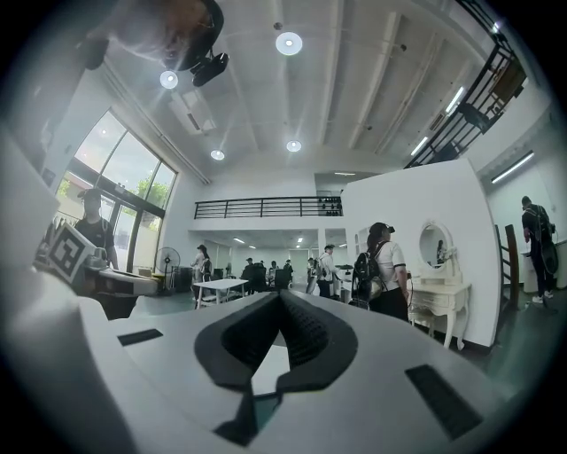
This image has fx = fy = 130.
Comparing how far point <229, 145> and point <207, 109> are from the camera, the nearer is point <207, 109>.
Relative to the camera, point <244, 142> sits at a depth of 5.07 m.
By my estimate, point <270, 139> is 5.12 m from the camera.
